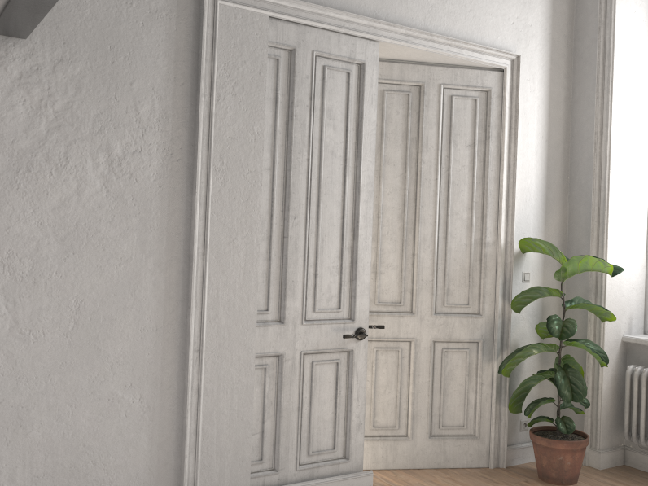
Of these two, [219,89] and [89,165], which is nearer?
[89,165]

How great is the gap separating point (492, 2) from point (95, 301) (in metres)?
3.31

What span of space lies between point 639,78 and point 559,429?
8.64ft

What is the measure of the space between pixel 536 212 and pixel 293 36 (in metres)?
2.26

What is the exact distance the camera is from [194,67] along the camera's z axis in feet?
12.7

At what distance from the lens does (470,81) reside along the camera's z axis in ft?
16.5

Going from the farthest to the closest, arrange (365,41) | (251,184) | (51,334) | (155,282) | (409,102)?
(409,102) > (365,41) > (251,184) > (155,282) > (51,334)

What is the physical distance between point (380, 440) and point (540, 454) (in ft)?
3.52

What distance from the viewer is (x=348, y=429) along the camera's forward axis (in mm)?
4466

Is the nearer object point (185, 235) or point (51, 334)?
point (51, 334)

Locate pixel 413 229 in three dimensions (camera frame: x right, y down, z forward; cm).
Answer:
(62, -10, 500)

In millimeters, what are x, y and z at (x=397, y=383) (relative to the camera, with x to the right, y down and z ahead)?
(510, 973, 4994)

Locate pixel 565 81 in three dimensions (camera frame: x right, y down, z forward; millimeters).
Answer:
(1826, -1219, 5378)

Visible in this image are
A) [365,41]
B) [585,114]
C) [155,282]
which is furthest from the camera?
[585,114]

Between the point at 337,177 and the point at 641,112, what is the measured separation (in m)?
2.51

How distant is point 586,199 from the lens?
5.28 metres

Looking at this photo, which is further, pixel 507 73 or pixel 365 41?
pixel 507 73

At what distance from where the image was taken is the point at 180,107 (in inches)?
150

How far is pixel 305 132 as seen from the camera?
13.9 ft

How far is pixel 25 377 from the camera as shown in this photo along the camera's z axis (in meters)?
3.47

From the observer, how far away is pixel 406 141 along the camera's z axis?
196 inches

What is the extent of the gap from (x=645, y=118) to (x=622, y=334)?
162cm

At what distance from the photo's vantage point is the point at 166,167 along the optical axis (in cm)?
379
